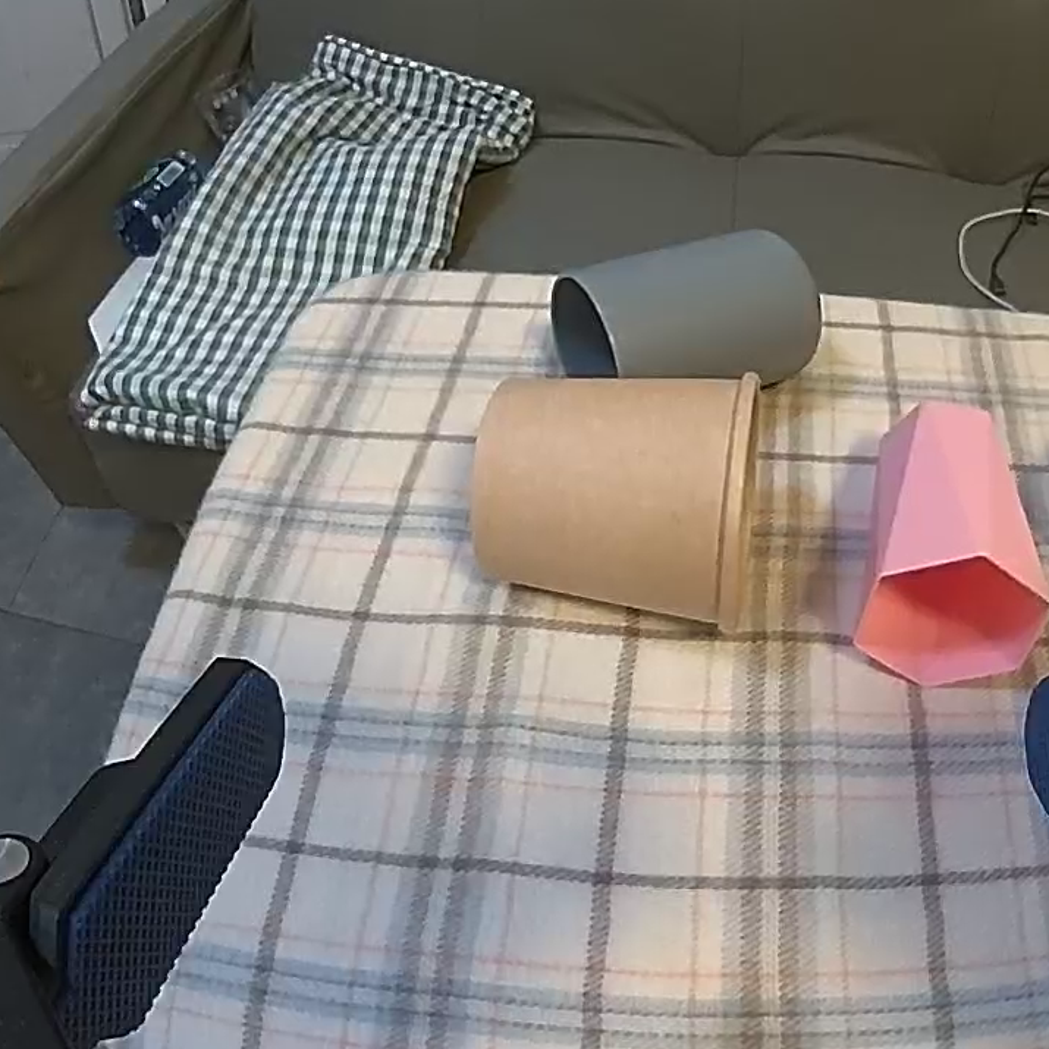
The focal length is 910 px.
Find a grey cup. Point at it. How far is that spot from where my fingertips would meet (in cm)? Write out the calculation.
Where the fingertips would meet: at (652, 648), depth: about 13.1 cm
Grey cup: at (724, 305), depth: about 35.8 cm
Forward = object depth - fingertip depth = 35.8 - 13.1 = 22.7 cm
Right of the fingertips: about 2.8 cm
Down from the fingertips: about -7.7 cm
Total distance = sqrt(forward^2 + right^2 + down^2) = sqrt(22.7^2 + 2.8^2 + (-7.7)^2) = 24.1 cm
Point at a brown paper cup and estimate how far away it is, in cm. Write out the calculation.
Location: (609, 492)
Opposite edges: (473, 483), (748, 502)
Apparent size = sqrt((748 - 473)^2 + (502 - 483)^2) = 276 px
Actual size: about 8.7 cm
Depth = focal length * actual size / apparent size = 910 * 8.7 / 276 = 28.7 cm
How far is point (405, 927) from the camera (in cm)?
23.2
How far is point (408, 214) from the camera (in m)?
0.774
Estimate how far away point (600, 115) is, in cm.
96.7
